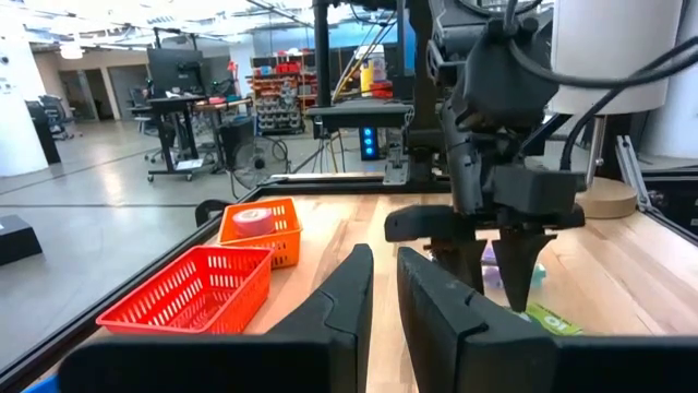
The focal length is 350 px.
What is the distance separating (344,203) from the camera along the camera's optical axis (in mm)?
807

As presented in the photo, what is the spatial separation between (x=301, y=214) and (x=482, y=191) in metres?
0.512

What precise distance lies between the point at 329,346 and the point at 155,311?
43.5cm

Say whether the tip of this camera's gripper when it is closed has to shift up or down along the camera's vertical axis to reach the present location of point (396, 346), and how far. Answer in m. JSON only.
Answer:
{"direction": "down", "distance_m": 0.141}

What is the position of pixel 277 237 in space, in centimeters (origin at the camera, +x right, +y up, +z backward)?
(-11.2, -5.6, -53.0)

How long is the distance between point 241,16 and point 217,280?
491.4 cm

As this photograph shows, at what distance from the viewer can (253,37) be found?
15.169 feet

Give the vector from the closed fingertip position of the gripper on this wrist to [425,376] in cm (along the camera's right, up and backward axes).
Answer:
(0.6, -2.0, 3.2)

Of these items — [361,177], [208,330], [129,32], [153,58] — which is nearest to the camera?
[208,330]

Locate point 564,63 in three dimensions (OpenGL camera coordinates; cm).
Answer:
(36.5, 23.5, -60.3)

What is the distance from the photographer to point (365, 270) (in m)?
0.088

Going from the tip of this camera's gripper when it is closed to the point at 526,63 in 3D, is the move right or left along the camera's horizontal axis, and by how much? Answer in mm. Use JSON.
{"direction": "right", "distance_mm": 113}

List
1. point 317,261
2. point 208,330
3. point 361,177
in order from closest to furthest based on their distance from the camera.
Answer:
point 208,330 → point 317,261 → point 361,177

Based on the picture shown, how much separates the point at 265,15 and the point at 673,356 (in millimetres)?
5238

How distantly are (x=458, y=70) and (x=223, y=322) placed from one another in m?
0.338

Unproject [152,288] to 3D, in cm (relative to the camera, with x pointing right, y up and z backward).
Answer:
(-22.8, -10.1, -39.9)

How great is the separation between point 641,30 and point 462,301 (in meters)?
0.689

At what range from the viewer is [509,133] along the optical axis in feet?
0.902

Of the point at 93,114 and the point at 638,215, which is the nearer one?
the point at 638,215

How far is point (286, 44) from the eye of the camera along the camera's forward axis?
466.5cm

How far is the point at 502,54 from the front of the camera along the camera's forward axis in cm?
26.3

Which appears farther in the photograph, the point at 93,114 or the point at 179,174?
the point at 93,114

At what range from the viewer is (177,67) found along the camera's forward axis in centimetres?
363.7

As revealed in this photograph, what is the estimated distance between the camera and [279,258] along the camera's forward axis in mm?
540

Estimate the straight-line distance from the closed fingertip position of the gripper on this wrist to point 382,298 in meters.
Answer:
0.372

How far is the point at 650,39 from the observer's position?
539mm

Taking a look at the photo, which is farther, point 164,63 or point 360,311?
point 164,63
